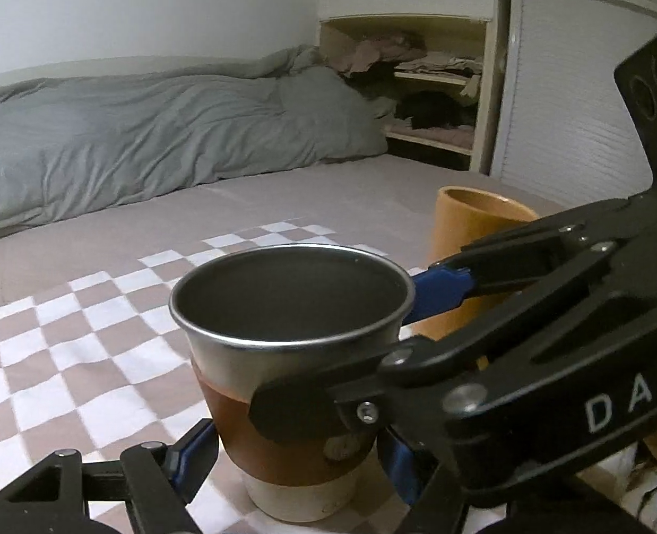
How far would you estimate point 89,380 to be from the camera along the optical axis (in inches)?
8.39

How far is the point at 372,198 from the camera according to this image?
3.220 ft

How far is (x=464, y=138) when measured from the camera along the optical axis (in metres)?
1.415

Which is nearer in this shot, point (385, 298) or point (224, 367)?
point (224, 367)

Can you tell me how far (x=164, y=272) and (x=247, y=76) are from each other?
1266 millimetres

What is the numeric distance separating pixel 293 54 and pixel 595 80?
118.2 cm

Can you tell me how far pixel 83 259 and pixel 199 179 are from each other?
0.489m

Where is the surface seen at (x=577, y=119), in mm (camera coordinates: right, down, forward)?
(852, -543, 1107)

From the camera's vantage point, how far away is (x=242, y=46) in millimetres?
1401

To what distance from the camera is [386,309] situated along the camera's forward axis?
0.433 feet

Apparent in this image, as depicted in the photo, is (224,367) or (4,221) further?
(4,221)

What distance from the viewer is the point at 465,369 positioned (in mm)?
70

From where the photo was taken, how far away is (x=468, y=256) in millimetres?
158

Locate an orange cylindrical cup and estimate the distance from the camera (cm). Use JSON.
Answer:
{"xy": [458, 221], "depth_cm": 22.9}

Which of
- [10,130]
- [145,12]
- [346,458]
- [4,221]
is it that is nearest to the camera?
[346,458]

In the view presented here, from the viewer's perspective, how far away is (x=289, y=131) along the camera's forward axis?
122.9cm

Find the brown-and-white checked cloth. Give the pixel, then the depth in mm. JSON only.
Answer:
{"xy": [34, 351], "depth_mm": 229}

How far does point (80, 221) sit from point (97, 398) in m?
0.696

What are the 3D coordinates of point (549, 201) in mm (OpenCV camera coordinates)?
(754, -251, 1201)
